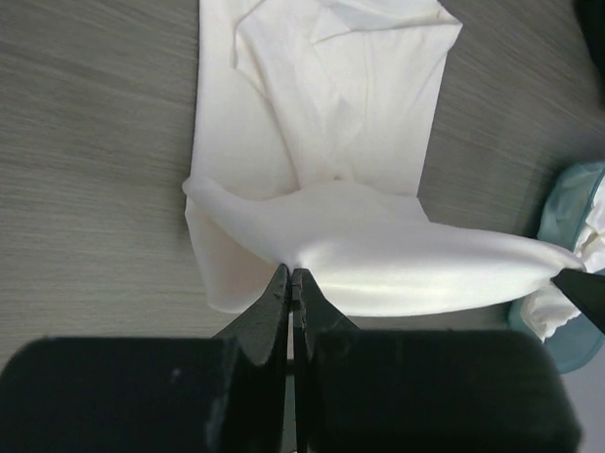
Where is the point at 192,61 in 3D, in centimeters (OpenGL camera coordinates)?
(-8.1, 12.2, -28.2)

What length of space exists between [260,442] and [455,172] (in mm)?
465

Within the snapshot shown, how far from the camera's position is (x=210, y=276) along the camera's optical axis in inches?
11.56

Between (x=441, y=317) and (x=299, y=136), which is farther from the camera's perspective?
(x=441, y=317)

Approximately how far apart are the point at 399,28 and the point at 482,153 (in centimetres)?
20.5

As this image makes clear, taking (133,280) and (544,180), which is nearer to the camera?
(133,280)

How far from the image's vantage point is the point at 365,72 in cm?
36.1

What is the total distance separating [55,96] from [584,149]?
2.362 ft

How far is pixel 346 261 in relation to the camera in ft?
0.553

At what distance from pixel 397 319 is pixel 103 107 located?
15.84 inches

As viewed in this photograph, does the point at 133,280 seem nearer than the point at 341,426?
No

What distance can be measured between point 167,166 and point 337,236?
175 mm

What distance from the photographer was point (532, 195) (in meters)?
0.574

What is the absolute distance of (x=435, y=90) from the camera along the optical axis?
0.413 meters

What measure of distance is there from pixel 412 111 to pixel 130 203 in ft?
0.960

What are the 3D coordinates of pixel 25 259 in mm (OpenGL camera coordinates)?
(-191, -23, -262)

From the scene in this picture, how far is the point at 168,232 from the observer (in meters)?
0.308

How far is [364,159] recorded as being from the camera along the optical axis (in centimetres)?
38.9

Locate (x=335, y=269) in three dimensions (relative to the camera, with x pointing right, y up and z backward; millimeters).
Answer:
(14, -19, -165)

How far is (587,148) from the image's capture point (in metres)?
0.619

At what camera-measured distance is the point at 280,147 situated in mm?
338

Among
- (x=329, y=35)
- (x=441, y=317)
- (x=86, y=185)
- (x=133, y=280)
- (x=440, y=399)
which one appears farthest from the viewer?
(x=441, y=317)

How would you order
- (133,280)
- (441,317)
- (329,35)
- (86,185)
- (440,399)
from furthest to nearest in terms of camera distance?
(441,317)
(329,35)
(133,280)
(86,185)
(440,399)
